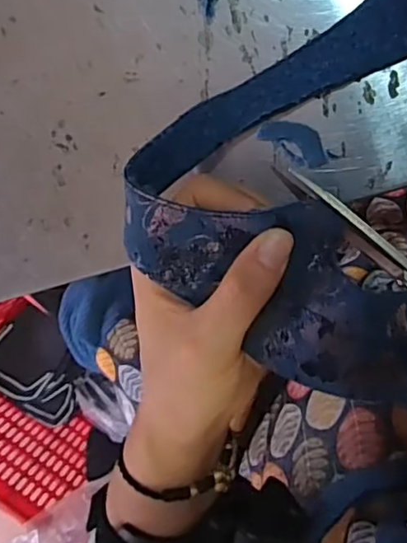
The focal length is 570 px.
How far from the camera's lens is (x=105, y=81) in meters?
0.314

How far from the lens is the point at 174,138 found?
0.287m

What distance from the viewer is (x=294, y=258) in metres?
0.225

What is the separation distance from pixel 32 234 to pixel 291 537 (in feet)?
0.688

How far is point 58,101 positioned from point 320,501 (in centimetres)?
28.0

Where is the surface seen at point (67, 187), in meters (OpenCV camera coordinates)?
(-0.076, -0.050, 0.337)

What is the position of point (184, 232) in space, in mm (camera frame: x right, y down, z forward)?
(-7, -17, 237)

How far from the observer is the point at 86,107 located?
322mm

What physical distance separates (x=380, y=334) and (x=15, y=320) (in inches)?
40.27

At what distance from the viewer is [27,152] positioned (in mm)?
337

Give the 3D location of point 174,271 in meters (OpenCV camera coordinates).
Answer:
(-0.011, -0.002, 0.244)

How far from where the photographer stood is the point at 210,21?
28.9cm

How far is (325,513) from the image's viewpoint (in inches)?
14.26

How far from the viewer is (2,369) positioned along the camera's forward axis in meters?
1.159

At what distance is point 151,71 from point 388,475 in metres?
0.264

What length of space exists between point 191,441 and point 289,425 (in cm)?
17.9

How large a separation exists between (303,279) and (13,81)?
21.0cm

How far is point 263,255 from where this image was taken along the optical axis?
22.2 cm
